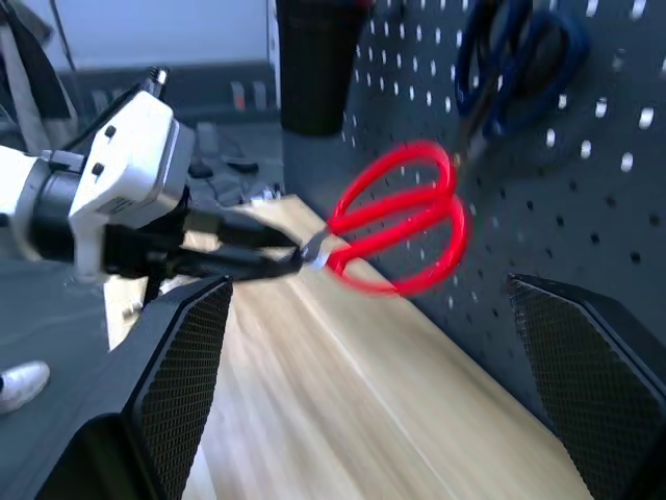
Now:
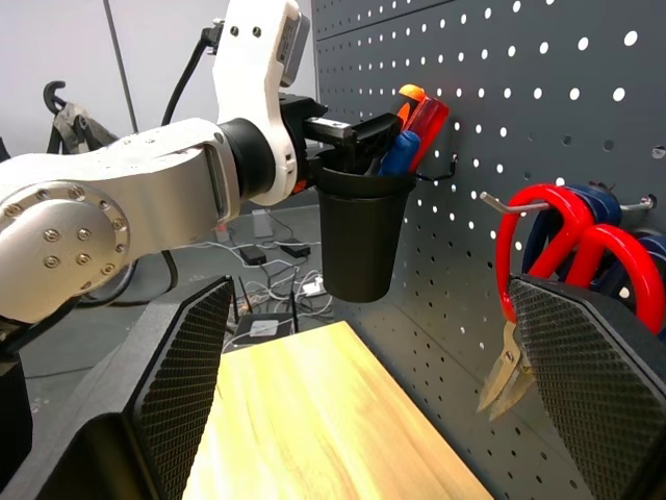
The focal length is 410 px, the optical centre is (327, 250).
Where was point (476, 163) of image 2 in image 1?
[422, 2]
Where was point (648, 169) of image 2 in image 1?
out of view
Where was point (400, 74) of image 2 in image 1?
out of view
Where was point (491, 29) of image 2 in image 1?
out of view
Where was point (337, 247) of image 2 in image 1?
[296, 79]
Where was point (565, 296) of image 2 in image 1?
on the gripper
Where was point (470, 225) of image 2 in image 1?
[415, 64]
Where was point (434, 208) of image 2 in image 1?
[383, 53]
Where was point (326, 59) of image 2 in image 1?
out of view
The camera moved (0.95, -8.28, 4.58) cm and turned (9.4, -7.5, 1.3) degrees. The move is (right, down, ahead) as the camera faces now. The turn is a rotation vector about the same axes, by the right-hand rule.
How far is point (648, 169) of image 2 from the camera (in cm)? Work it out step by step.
Match in image 1: out of view, so can't triangulate
Depth by eye ≈ 17.8 cm
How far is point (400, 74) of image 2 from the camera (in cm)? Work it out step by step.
Match in image 1: out of view, so can't triangulate
Depth by eye ≈ 35.3 cm
